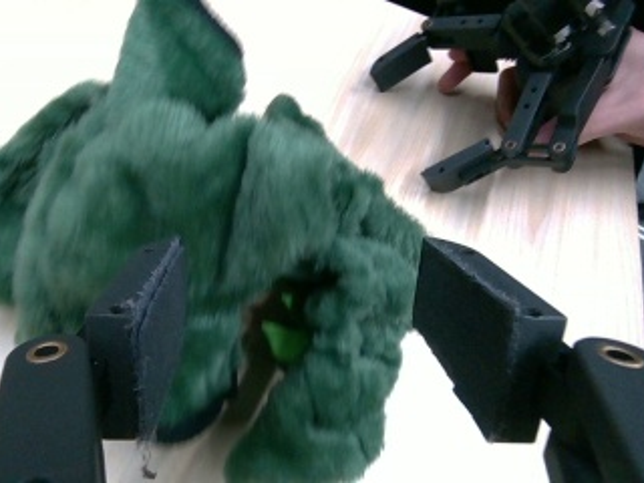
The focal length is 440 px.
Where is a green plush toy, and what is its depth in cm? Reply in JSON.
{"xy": [137, 166], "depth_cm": 12.9}
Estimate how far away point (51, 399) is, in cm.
5.6
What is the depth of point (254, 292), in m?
0.133
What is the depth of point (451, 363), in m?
0.087
